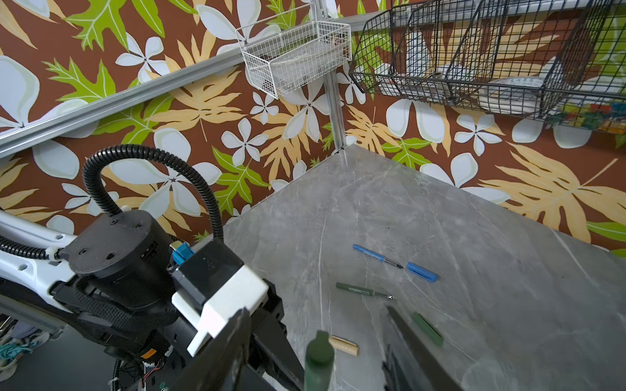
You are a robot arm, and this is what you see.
Along the viewing direction, how far away is the spot at x=126, y=114? Answer in a sentence.
=> I'd estimate 51.8 centimetres.
Of the spot at x=555, y=348 and the spot at x=378, y=224, which sits deeper in the scene? Answer in a sentence.
=> It's the spot at x=378, y=224.
So which is further, the spot at x=230, y=325 or the spot at x=152, y=35? Tell me briefly.
=> The spot at x=152, y=35, I'd say.
Compute the norm of the vector from the spot at x=230, y=325 to the spot at x=188, y=208. Answer in a sentence.
=> It comes to 70.9 centimetres.
Roughly how far is the spot at x=555, y=348 from the spot at x=102, y=103 in the actual scene? Answer in a sentence.
=> That's roughly 91.9 centimetres.
Can you estimate how far the spot at x=126, y=114 is from the spot at x=378, y=224? Tell me briefly.
=> About 66.7 centimetres apart.
Compute the depth of the spot at x=102, y=103 in camera coordinates. Answer in a sentence.
=> I'd say 46.5 centimetres.
Range to the spot at x=188, y=208? Tell me briefly.
=> Approximately 69.5 centimetres.
